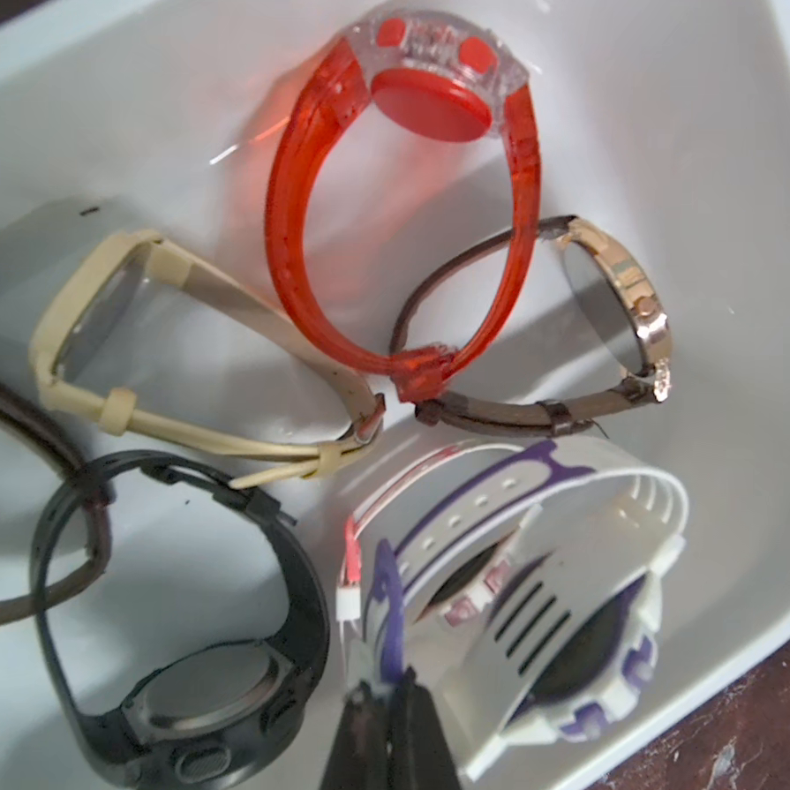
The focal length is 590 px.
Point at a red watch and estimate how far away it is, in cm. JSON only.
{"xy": [437, 72], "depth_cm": 12.6}
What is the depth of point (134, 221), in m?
0.146
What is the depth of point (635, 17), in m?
0.127
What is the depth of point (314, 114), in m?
0.138
